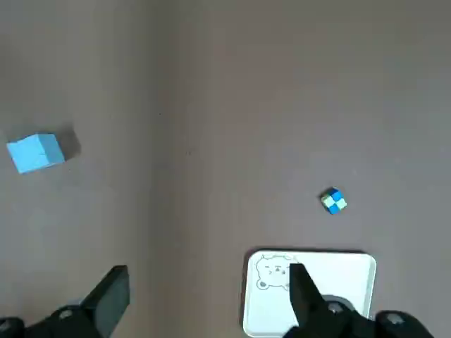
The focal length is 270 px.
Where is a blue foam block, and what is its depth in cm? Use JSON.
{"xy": [36, 153], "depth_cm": 51.0}
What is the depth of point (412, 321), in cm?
8.7
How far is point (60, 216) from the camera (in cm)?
58.6
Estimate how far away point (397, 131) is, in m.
0.602
